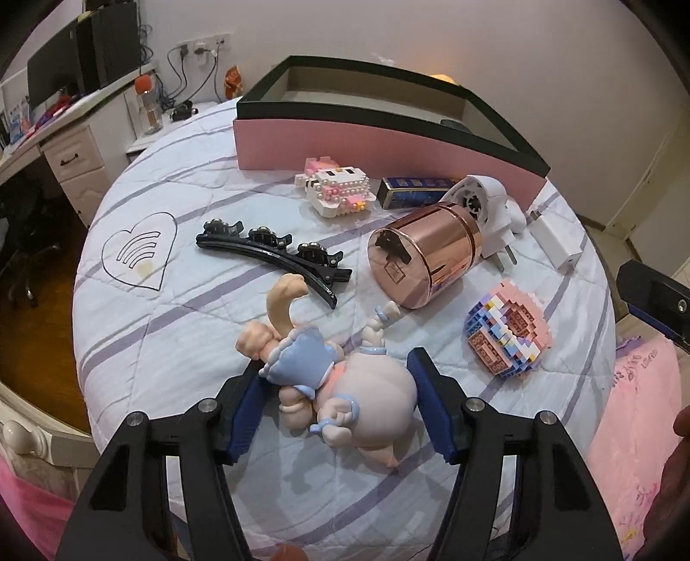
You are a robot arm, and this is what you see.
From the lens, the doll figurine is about 8.7 cm away.
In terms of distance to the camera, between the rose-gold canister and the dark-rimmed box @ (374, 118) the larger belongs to the dark-rimmed box.
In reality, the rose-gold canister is 4.2 cm wide.
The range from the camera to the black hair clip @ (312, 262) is 14.3 cm.
